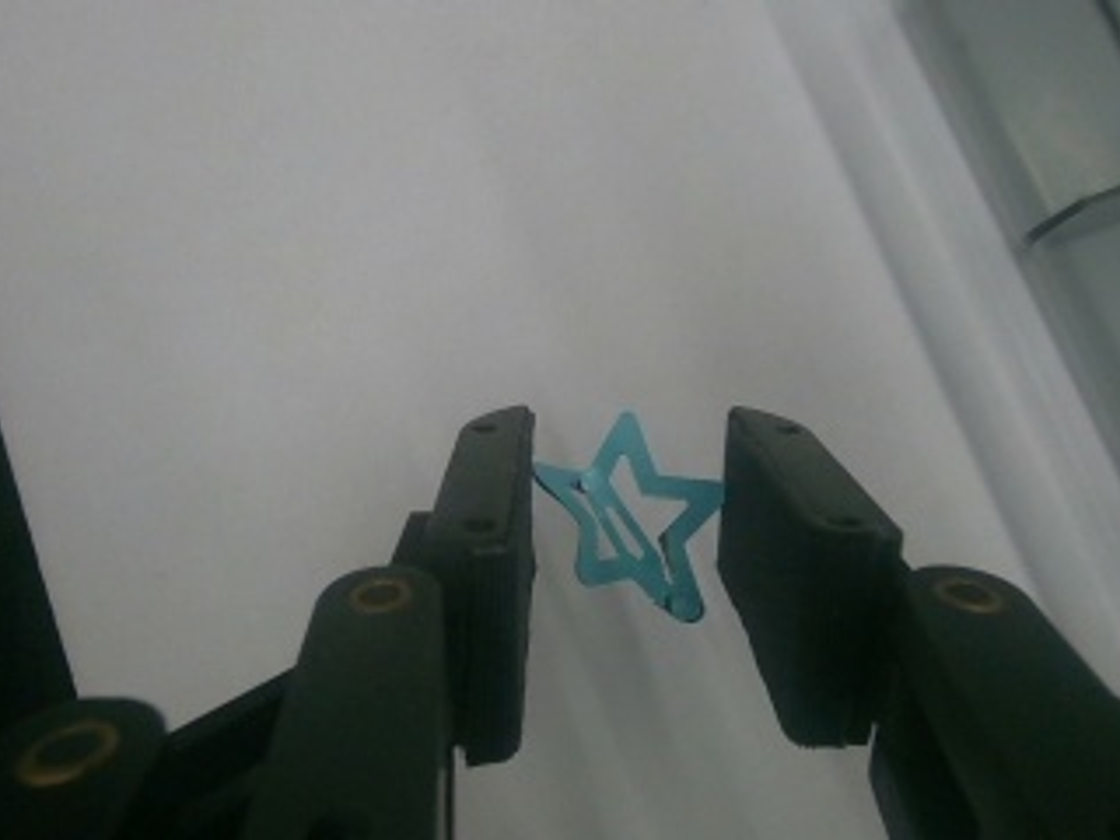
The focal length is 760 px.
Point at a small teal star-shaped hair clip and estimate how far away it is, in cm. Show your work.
Location: (631, 516)
Edge pixels: (584, 584), (669, 477)
Size in the image = sqrt((669 - 584)^2 + (584 - 477)^2) = 137 px
Physical size ≈ 1.6 cm
Depth = focal length * physical size / size in the image = 760 * 1.6 / 137 = 8.9 cm
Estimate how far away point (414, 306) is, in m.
0.146
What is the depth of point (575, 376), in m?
0.145
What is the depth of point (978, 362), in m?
0.151
